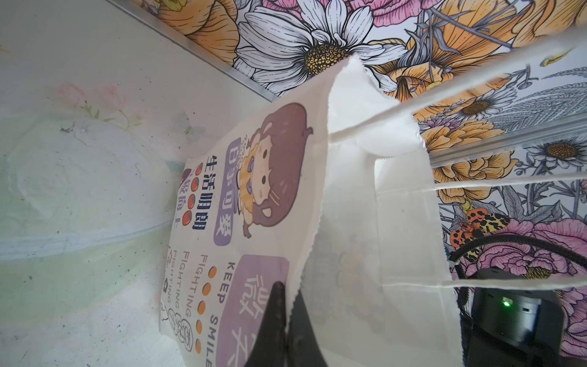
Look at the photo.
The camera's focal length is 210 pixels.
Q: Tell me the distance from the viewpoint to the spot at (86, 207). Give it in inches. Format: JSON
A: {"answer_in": 8.9}
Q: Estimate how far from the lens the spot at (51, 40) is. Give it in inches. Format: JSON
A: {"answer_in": 9.2}
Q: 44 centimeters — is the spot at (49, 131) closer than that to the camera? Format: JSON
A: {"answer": true}
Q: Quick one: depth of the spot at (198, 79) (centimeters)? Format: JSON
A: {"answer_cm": 34.9}
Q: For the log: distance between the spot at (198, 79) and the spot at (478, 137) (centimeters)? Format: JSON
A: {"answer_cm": 78.2}
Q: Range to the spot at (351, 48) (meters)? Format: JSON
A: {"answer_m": 0.376}
